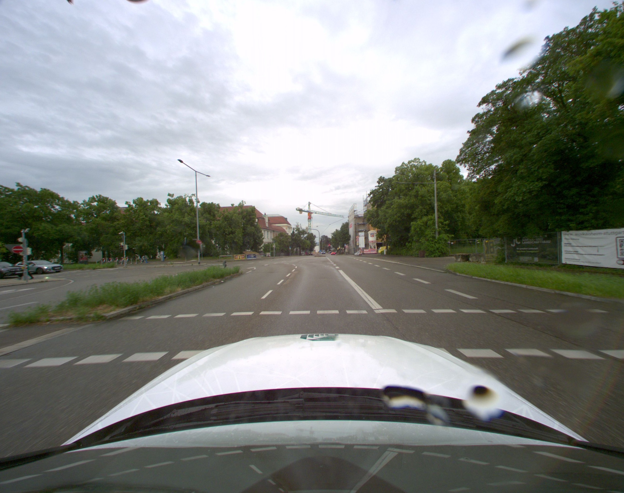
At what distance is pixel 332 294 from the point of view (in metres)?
7.66

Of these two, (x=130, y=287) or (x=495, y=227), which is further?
(x=495, y=227)

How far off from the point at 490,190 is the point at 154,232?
2124 inches

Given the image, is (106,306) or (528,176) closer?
(106,306)

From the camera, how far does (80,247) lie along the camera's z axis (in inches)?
1860

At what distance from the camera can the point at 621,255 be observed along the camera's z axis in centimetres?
1006

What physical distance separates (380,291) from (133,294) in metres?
7.69

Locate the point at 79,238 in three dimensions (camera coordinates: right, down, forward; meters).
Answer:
(-40.33, -1.15, 39.67)

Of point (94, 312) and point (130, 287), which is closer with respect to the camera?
point (94, 312)

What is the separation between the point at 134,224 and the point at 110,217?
530cm

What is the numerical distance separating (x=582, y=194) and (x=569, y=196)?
23.5 inches

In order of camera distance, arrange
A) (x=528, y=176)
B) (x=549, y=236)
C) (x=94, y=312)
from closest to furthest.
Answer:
(x=94, y=312), (x=528, y=176), (x=549, y=236)

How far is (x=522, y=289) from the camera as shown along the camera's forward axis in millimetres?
8184

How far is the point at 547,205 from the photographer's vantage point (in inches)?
479

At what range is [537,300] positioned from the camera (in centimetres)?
645

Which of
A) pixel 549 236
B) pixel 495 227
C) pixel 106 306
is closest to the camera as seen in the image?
pixel 106 306

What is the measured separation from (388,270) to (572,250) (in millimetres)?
9217

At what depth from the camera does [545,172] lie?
10.4m

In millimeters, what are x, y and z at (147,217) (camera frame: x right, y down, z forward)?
(-32613, -5227, 45059)

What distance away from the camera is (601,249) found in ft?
35.3

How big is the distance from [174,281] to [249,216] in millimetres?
47471

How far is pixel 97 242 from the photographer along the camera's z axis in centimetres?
4702

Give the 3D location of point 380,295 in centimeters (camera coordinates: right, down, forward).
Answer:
(204, 157, 738)
